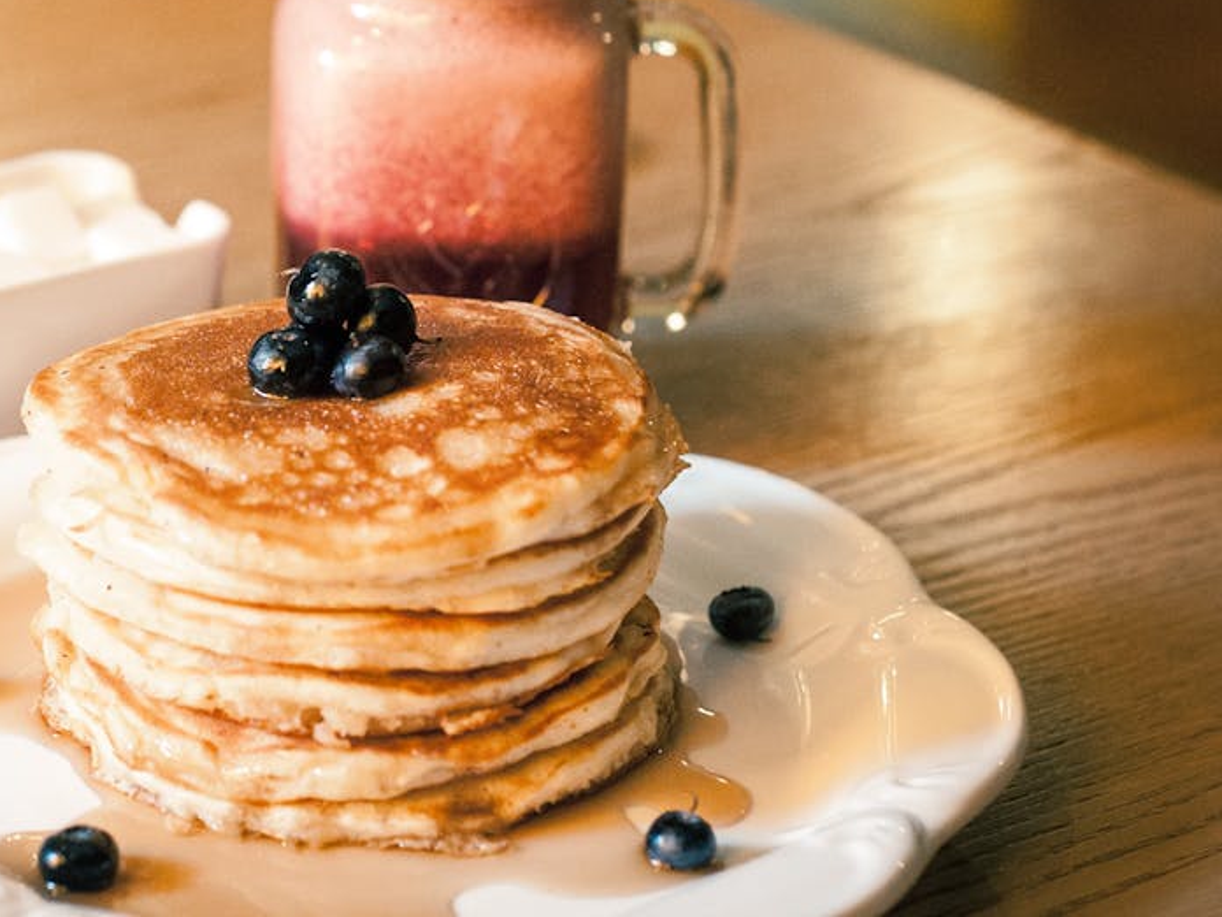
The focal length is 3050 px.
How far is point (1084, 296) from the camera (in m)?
0.744
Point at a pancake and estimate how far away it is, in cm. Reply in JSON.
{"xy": [357, 577], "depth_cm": 52.3}
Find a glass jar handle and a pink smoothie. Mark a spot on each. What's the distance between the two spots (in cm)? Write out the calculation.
Glass jar handle: at (715, 160), depth: about 70.7 cm
Pink smoothie: at (455, 76), depth: about 65.9 cm
Gap in the image plane: about 6.4 cm
Depth gap = 70.7 - 65.9 = 4.8 cm
Total distance = sqrt(gap in the image plane^2 + depth gap^2) = sqrt(6.4^2 + 4.8^2) = 8.0 cm
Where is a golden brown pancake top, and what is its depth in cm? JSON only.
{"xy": [341, 450], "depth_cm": 54.5}
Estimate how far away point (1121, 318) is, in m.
0.733
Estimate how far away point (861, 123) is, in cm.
85.0
